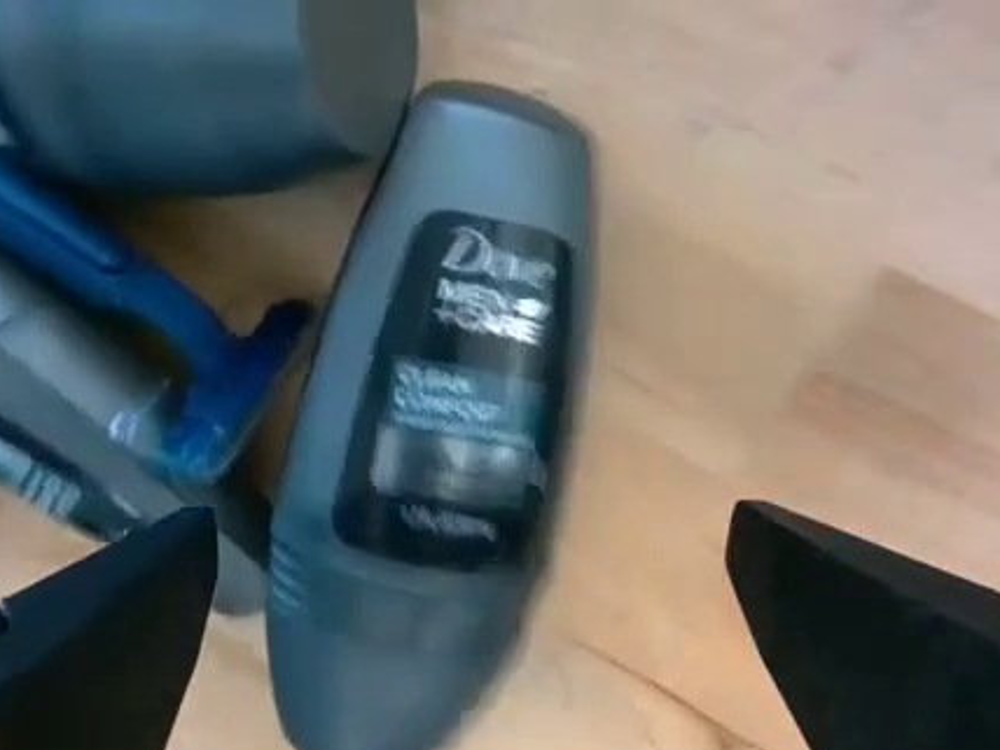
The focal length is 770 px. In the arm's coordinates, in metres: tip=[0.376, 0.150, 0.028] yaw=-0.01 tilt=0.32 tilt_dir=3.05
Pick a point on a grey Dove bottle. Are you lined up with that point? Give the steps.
Grey Dove bottle: at (435, 421)
Going straight down, the gripper lands at: (500, 535)
Error right in the picture: about -0.010 m
Error up in the picture: about 0.017 m
Picture right, in the arm's axes = (cos(yaw), sin(yaw)) = (cos(-0.01), sin(-0.01)) = (1.000, -0.010)
Picture up, in the arm's axes = (-sin(yaw), cos(yaw)) = (0.010, 1.000)
Move = error right * picture right + error up * picture up = -0.010 * (1.000, -0.010) + 0.017 * (0.010, 1.000) = (-0.010, 0.017) m
New position = tip + move = (0.376, 0.150) + (-0.010, 0.017) = (0.366, 0.167) m
Distance to move = sqrt((-0.010)^2 + 0.017^2) = 0.01972 m
Lined up (within 0.02 m)? 0.01972 < 0.02, so yes
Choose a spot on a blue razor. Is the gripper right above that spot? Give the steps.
Blue razor: at (26, 211)
Going straight down, the gripper lands at: (500, 535)
Error right in the picture: about -0.077 m
Error up in the picture: about 0.045 m
Picture right, in the arm's axes = (cos(yaw), sin(yaw)) = (cos(-0.01), sin(-0.01)) = (1.000, -0.010)
Picture up, in the arm's axes = (-sin(yaw), cos(yaw)) = (0.010, 1.000)
Move = error right * picture right + error up * picture up = -0.077 * (1.000, -0.010) + 0.045 * (0.010, 1.000) = (-0.077, 0.046) m
New position = tip + move = (0.376, 0.150) + (-0.077, 0.046) = (0.299, 0.196) m
Distance to move = sqrt((-0.077)^2 + 0.046^2) = 0.090 m
Lined up (within 0.02 m)? 0.090 >= 0.02, so no
